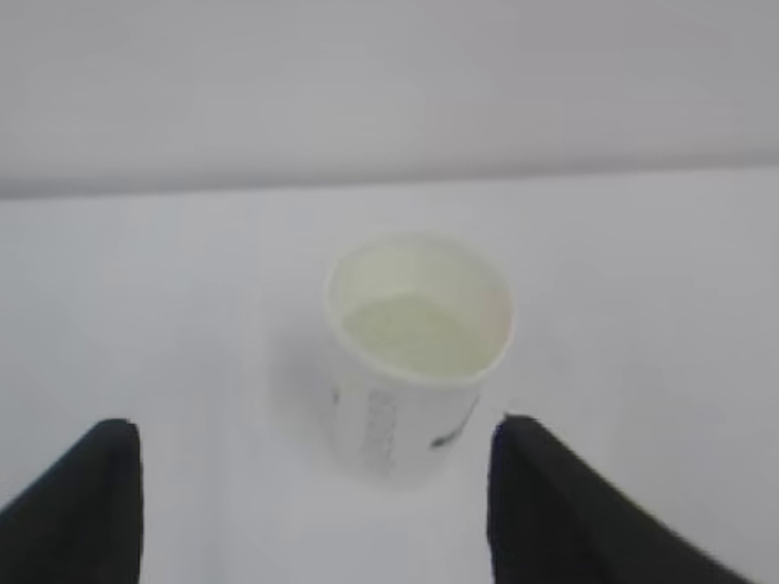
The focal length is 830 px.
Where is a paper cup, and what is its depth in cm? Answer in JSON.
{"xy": [419, 306], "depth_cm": 38.8}
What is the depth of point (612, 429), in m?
0.43
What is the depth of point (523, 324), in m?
0.47
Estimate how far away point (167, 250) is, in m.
0.51
